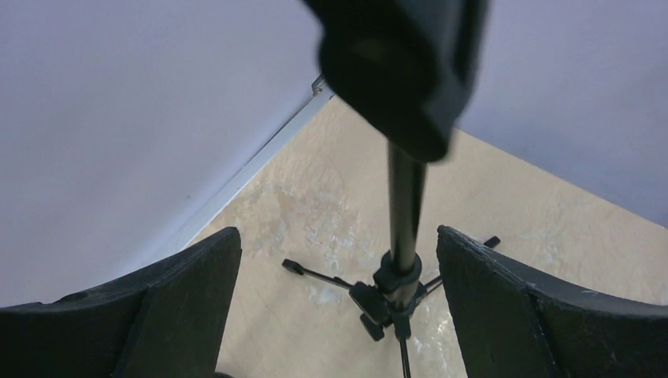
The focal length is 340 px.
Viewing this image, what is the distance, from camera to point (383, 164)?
37.5 centimetres

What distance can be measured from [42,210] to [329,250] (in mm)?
235

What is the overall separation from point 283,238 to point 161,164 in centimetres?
13.7

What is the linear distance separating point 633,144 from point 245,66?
0.37 metres

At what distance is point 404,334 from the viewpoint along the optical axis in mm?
282

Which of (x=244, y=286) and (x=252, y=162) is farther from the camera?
(x=252, y=162)

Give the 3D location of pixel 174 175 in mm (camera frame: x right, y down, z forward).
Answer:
(-168, -19, 344)

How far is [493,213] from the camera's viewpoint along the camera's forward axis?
33.1 cm

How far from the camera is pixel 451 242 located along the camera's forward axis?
0.412ft

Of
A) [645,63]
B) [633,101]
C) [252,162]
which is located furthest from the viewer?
[252,162]

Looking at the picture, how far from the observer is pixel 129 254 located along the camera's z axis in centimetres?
34.7

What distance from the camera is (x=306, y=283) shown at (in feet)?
1.06

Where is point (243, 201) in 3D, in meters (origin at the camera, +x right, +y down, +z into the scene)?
(-0.106, 0.008, 0.374)

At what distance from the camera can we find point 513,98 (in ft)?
1.11

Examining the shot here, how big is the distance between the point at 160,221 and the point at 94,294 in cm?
31.5

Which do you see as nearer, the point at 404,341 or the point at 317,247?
the point at 404,341

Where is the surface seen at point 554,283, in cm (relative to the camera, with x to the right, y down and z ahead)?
(5.2, 2.2, 8.3)

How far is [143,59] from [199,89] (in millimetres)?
59

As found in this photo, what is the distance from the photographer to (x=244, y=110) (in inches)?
14.84

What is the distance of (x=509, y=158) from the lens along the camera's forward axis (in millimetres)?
357

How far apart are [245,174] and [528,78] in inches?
12.08

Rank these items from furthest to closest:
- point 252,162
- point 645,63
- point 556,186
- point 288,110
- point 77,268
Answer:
point 288,110 → point 252,162 → point 556,186 → point 77,268 → point 645,63
